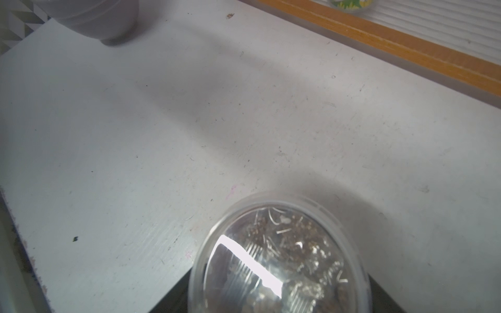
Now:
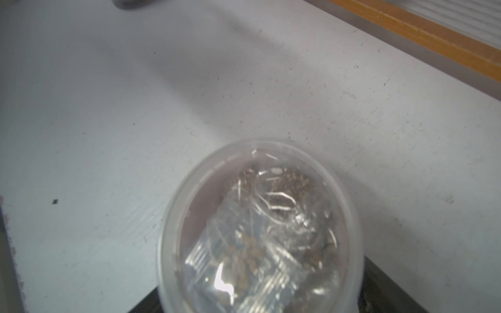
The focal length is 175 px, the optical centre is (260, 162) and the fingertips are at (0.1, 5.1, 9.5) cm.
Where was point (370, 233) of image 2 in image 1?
[360, 228]
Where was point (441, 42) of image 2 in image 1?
[404, 49]
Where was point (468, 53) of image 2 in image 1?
[428, 57]
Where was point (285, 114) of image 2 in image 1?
[274, 130]
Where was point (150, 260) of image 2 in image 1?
[170, 280]
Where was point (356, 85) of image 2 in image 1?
[335, 94]
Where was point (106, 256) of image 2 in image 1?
[129, 281]
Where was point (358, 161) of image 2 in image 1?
[343, 165]
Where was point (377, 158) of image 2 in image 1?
[360, 160]
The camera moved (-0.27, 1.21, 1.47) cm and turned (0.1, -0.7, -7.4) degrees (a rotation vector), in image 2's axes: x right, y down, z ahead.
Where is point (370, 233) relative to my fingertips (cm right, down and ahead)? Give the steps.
In image 1: (360, 228)
Lens distortion: small
With the camera's turn undone = (360, 228) rotated by (-0.1, 0.7, 7.4) degrees = (353, 241)
Shift in x = 353 - 370 = -17 px
Pixels from centre = 353 - 260 = 93 px
Depth = (focal length * move right - pixels from centre * move ahead) / shift = (175 * (-0.27) - 93 * 1.47) / (-17) = (-47.25 - 136.71) / (-17) = -183.96 / (-17) = 10.8 cm
Right of the camera ~ 6.8 cm
Down from the camera ~ 4.0 cm
From the fingertips = (right, down, depth) - fingertips = (6.8, 4.0, 10.8) - (0.1, 5.1, 9.5) = (6.7, -1.1, 1.3) cm
Would closing now pinch that exact spot? no
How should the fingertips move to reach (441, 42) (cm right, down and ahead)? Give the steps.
In image 1: (404, 49)
Lens distortion: small
With the camera's turn undone = (404, 49) rotated by (-0.1, 0.7, 7.4) degrees = (421, 68)
Shift in y = 68 - 42 = 26 px
Pixels from centre = 68 - 162 = -94 px
Depth = (focal length * move down - pixels from centre * move ahead) / shift = (175 * 1.21 - (-94) * 1.47) / 26 = (211.75 - (-138.18)) / 26 = 349.93 / 26 = 13.5 cm
Right of the camera ~ 14.0 cm
Down from the camera ~ -8.8 cm
From the fingertips = (right, down, depth) - fingertips = (14.0, -8.8, 13.5) - (0.1, 5.1, 9.5) = (13.9, -13.9, 4.0) cm
Would closing now pinch that exact spot? no
